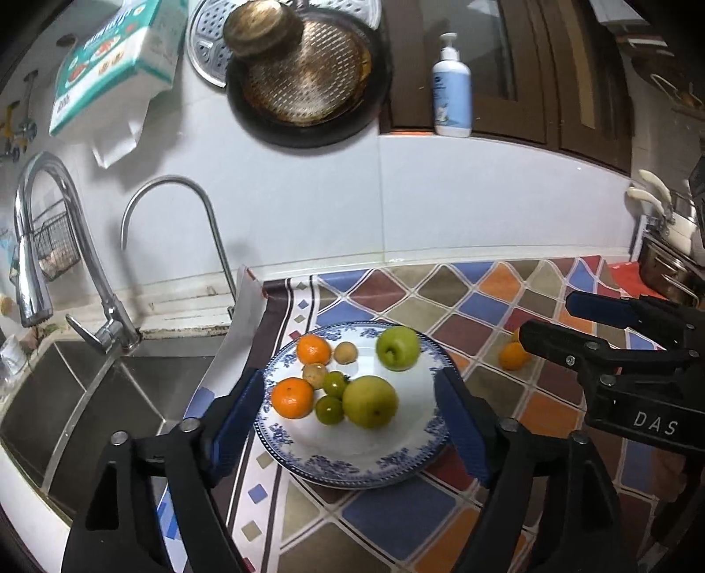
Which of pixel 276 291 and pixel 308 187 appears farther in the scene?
pixel 276 291

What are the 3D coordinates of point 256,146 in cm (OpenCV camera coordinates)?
(-13.4, -22.0, 33.0)

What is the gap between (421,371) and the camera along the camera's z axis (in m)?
0.28

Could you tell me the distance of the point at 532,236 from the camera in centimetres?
42.0

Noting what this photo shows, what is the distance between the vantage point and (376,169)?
0.36 meters

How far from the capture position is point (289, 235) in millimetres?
409

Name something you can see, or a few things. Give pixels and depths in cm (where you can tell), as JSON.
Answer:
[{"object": "green apple", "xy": [398, 347], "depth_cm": 27.3}, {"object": "larger yellow-green fruit", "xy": [370, 401], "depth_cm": 21.8}, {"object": "sink", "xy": [88, 397]}, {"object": "blue-patterned plate", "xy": [353, 467], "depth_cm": 19.3}]

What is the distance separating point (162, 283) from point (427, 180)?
1.660 ft

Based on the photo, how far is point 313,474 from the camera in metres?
0.19

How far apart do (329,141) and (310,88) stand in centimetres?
8.4

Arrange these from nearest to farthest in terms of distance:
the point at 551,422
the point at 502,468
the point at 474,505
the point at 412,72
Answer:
1. the point at 502,468
2. the point at 474,505
3. the point at 551,422
4. the point at 412,72

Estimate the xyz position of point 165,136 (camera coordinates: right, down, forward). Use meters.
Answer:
(-0.291, -0.258, 0.297)

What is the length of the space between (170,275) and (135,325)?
139 mm

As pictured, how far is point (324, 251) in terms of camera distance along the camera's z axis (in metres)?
0.43

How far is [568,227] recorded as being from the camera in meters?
0.41

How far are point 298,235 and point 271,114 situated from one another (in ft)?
0.63

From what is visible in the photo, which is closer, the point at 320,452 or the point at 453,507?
the point at 453,507

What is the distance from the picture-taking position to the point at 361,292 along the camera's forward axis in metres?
0.43
